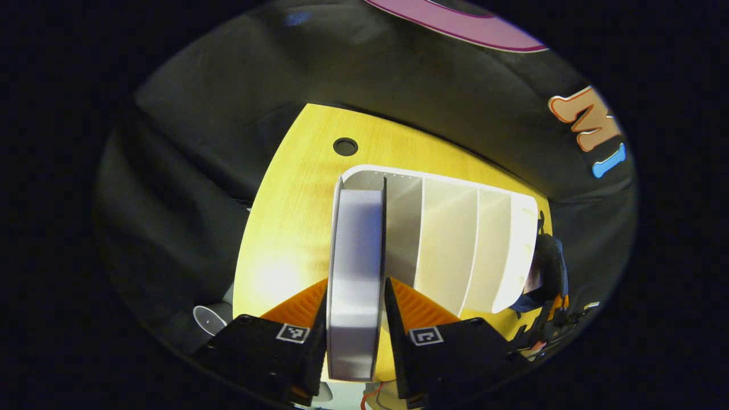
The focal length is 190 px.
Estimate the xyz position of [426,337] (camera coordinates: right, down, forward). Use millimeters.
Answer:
(28, 67, 60)

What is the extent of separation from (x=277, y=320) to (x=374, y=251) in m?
0.082

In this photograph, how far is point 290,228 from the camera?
28.9cm

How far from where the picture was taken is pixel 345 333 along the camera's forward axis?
0.096 metres

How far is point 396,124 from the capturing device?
40.4cm

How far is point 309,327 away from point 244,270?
25.6 centimetres

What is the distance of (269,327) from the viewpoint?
0.061 metres

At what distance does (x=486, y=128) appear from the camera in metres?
0.312

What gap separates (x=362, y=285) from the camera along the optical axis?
0.373ft

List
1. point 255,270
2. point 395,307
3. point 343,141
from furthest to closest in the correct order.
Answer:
point 343,141 → point 255,270 → point 395,307

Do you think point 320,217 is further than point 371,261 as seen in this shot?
Yes

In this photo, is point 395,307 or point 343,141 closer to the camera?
point 395,307

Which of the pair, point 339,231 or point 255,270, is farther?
point 255,270

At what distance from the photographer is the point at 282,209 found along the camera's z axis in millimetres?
292

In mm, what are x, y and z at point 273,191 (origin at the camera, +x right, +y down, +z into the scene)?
(-163, -37, 294)

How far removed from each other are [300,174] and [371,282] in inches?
10.49

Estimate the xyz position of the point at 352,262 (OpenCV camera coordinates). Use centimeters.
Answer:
(-0.8, 4.1, 12.0)

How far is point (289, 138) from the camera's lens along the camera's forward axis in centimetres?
32.3

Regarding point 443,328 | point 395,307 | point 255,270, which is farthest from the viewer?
point 255,270

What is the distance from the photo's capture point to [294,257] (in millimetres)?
279

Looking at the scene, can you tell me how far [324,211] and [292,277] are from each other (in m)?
0.142

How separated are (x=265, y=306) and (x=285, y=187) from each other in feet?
0.814

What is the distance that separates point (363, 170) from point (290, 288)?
0.818ft
